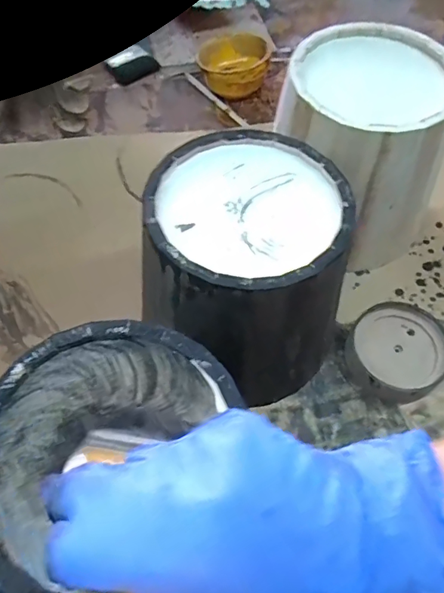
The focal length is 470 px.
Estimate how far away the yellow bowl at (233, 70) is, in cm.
77.1
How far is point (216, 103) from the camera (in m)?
0.777
